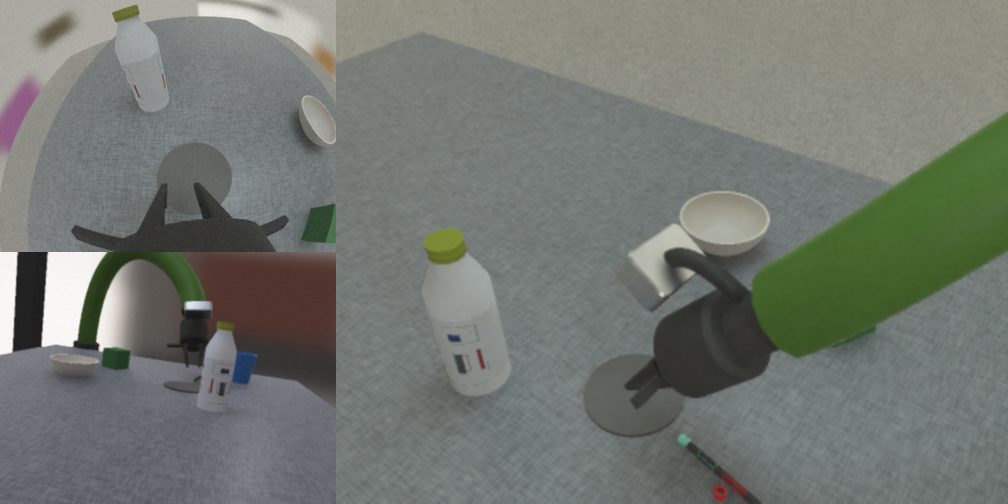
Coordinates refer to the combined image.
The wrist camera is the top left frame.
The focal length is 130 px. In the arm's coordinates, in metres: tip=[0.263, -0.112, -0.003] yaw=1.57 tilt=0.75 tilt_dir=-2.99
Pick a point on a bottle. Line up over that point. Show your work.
Bottle: pixel (140, 59)
Where the gripper would land if it went straight down: (182, 189)
Error right in the image ≈ -0.035 m
Error up in the image ≈ 0.123 m
Image right, in the arm's axes = (cos(yaw), sin(yaw)) = (cos(1.57), sin(1.57)) = (0.001, 1.000)
Image up, in the arm's axes = (-sin(yaw), cos(yaw)) = (-1.000, 0.001)
Move = error right · image right + error up · image up = -0.035 · (0.001, 1.000) + 0.123 · (-1.000, 0.001) = (-0.123, -0.035) m
Target = tip + move = (0.263, -0.112) + (-0.123, -0.035) = (0.140, -0.147) m
Length of the move = √((-0.123)² + (-0.035)²) = 0.128 m
Lined up to begin with (within 0.02 m)? 0.128 ≥ 0.02, so no
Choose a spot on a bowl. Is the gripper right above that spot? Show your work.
Bowl: pixel (313, 118)
Where the gripper would land if it went straight down: (182, 189)
Error right in the image ≈ 0.275 m
Error up in the image ≈ 0.076 m
Image right, in the arm's axes = (cos(yaw), sin(yaw)) = (cos(1.57), sin(1.57)) = (0.001, 1.000)
Image up, in the arm's axes = (-sin(yaw), cos(yaw)) = (-1.000, 0.001)
Move = error right · image right + error up · image up = 0.275 · (0.001, 1.000) + 0.076 · (-1.000, 0.001) = (-0.076, 0.275) m
Target = tip + move = (0.263, -0.112) + (-0.076, 0.275) = (0.187, 0.163) m
Length of the move = √((-0.076)² + 0.275²) = 0.285 m
Lined up (within 0.02 m)? 0.285 ≥ 0.02, so no
